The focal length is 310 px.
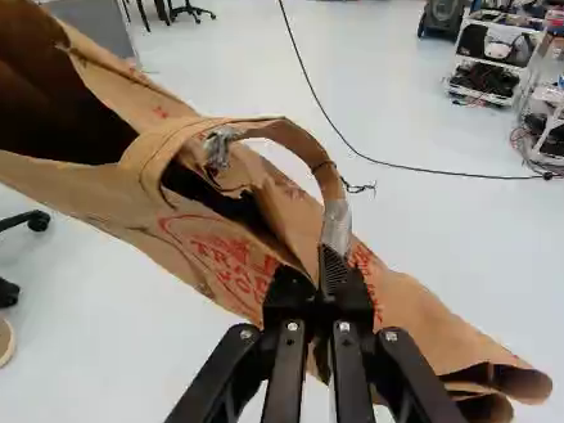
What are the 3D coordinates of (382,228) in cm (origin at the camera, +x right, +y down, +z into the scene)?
(45.8, 7.5, 136.8)

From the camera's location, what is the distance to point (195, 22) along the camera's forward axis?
4.381m

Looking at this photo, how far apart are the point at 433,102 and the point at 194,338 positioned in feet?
7.895

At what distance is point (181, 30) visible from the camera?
13.285 feet

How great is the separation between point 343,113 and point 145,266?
5.462 feet

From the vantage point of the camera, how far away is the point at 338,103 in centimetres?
236.5

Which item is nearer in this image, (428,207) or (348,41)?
(428,207)

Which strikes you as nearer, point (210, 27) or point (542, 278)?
point (542, 278)

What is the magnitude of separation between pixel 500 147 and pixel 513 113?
2.083 ft

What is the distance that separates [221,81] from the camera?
106.27 inches

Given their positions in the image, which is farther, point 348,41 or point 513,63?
point 348,41

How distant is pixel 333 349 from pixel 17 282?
151.8cm

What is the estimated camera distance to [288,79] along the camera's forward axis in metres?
2.739

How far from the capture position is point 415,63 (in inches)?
120.90

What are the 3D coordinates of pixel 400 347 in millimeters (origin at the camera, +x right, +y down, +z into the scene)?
(46, 53, 116)

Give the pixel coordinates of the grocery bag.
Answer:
[217, 248]

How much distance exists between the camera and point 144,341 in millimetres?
1054

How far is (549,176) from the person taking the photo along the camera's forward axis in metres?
1.590
